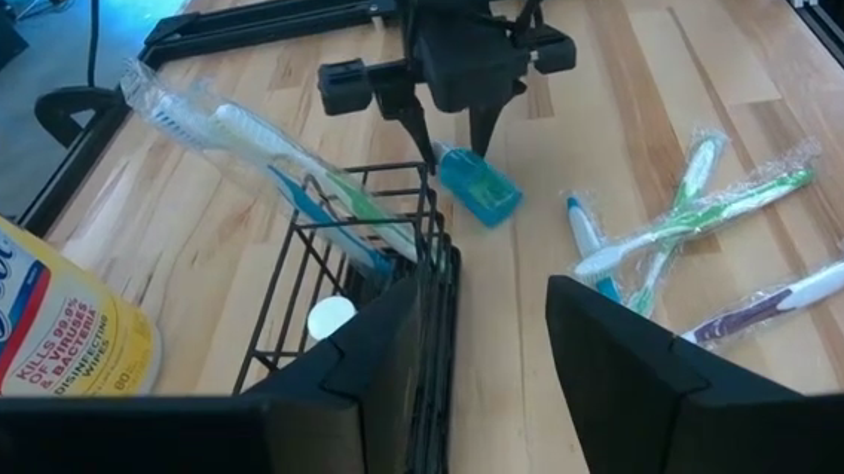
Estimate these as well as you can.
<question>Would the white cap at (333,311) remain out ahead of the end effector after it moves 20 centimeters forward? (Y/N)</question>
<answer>N</answer>
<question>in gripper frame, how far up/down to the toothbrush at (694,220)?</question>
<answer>You'd move 5.4 centimeters down.</answer>
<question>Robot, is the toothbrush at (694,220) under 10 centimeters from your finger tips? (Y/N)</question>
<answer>N</answer>
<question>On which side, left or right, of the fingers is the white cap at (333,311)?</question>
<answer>The answer is left.</answer>
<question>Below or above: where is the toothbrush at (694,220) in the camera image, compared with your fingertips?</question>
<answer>In the camera image, the toothbrush at (694,220) is above the fingertips.</answer>
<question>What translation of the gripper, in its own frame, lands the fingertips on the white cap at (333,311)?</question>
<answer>Shift 6.0 centimeters left, 5.9 centimeters down and 8.9 centimeters forward.</answer>
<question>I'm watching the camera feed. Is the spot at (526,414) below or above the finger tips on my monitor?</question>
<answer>The spot at (526,414) appears below the finger tips in the shot.</answer>
